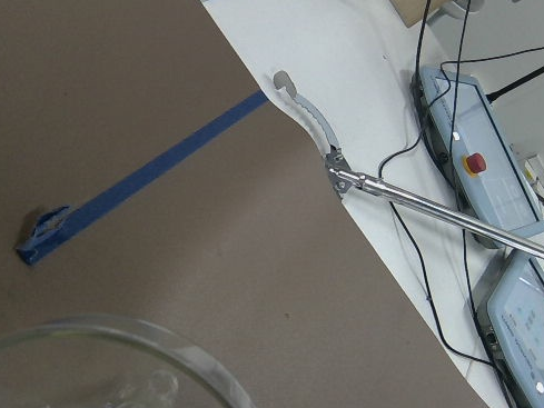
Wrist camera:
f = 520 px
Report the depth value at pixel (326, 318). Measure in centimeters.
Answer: About 34.3 cm
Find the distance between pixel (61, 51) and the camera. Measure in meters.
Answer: About 0.279 m
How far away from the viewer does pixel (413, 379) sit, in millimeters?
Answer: About 380 mm
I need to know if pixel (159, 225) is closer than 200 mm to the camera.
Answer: No
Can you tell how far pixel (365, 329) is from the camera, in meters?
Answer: About 0.365 m
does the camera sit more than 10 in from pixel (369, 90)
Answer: Yes
